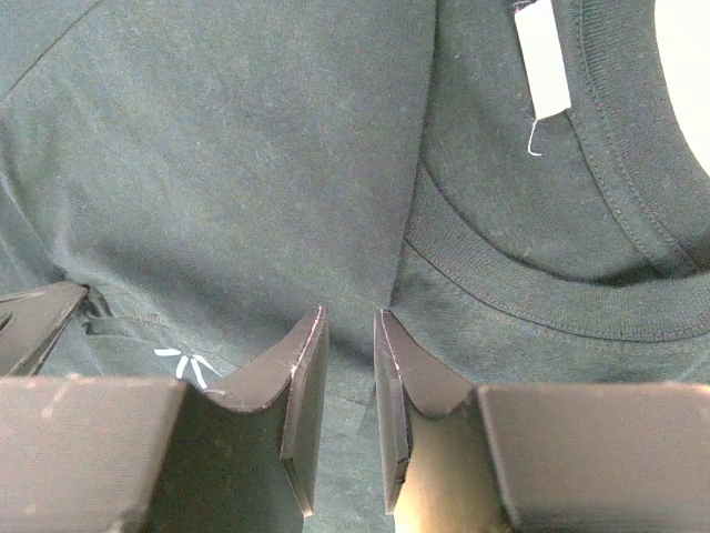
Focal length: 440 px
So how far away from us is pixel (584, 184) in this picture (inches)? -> I'd estimate 5.5 in.
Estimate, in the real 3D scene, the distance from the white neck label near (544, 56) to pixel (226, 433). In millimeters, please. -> That's roughly 133 mm.
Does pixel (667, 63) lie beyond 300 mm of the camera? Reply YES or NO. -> NO
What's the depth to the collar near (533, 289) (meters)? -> It's 0.164 m away.
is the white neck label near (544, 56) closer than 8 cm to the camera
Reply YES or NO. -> NO
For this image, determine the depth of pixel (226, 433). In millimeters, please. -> Roughly 47 mm.
